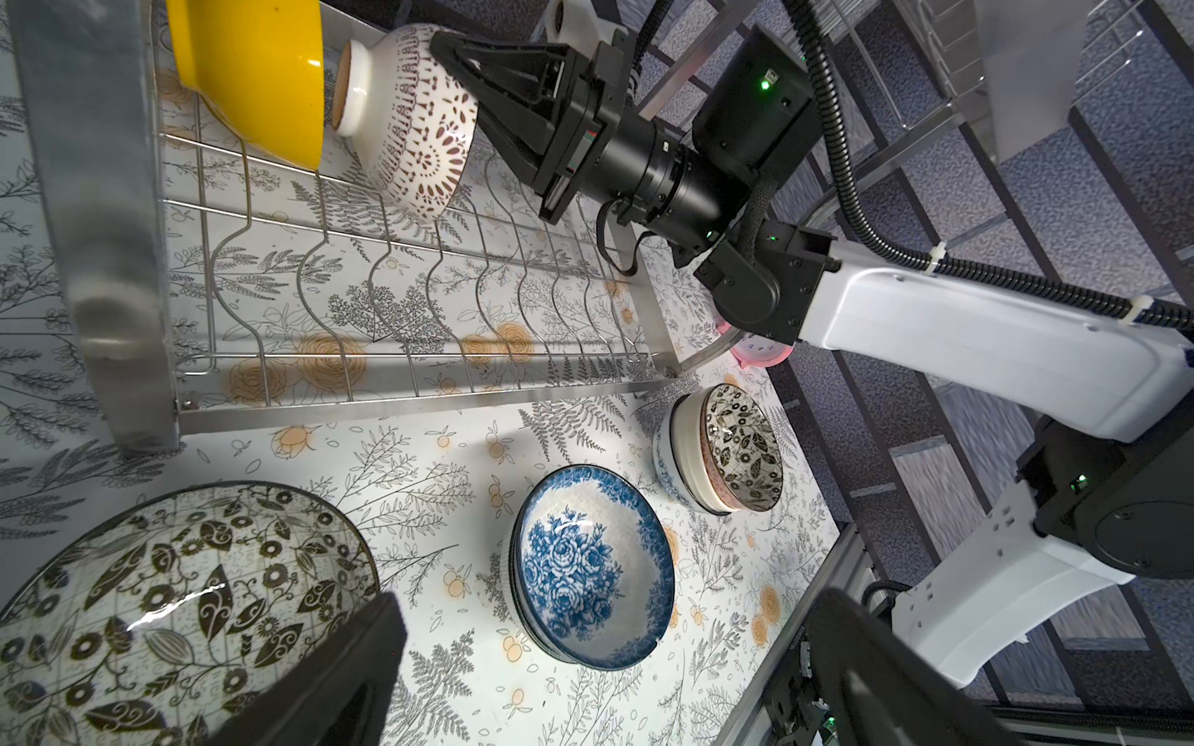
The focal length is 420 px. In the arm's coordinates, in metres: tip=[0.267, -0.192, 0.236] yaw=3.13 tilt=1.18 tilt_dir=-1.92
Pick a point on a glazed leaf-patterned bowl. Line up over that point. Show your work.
Glazed leaf-patterned bowl: pixel (184, 604)
Going straight down, the gripper lands at: (357, 646)
Offset right in the image ≈ -0.081 m
Offset up in the image ≈ 0.013 m
Image right, in the arm's axes = (cos(yaw), sin(yaw)) = (cos(3.13), sin(3.13)) = (-1.000, 0.012)
Image up, in the arm's axes = (-sin(yaw), cos(yaw)) = (-0.012, -1.000)
Move = offset right × image right + offset up × image up = -0.081 × (-1.000, 0.012) + 0.013 × (-0.012, -1.000) = (0.081, -0.014) m
Goal = tip + move = (0.267, -0.192) + (0.081, -0.014) = (0.348, -0.206) m
Distance to move = √(0.081² + (-0.014)²) = 0.082 m
Lined up before moving (within 0.02 m)? 0.082 ≥ 0.02, so no
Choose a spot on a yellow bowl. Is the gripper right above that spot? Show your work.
Yellow bowl: pixel (246, 45)
Going straight down, the gripper lands at: (357, 646)
Offset right in the image ≈ -0.149 m
Offset up in the image ≈ 0.229 m
Image right, in the arm's axes = (cos(yaw), sin(yaw)) = (cos(3.13), sin(3.13)) = (-1.000, 0.012)
Image up, in the arm's axes = (-sin(yaw), cos(yaw)) = (-0.012, -1.000)
Move = offset right × image right + offset up × image up = -0.149 × (-1.000, 0.012) + 0.229 × (-0.012, -1.000) = (0.146, -0.231) m
Goal = tip + move = (0.267, -0.192) + (0.146, -0.231) = (0.413, -0.423) m
Distance to move = √(0.146² + (-0.231)²) = 0.273 m
Lined up (within 0.02 m)? 0.273 ≥ 0.02, so no
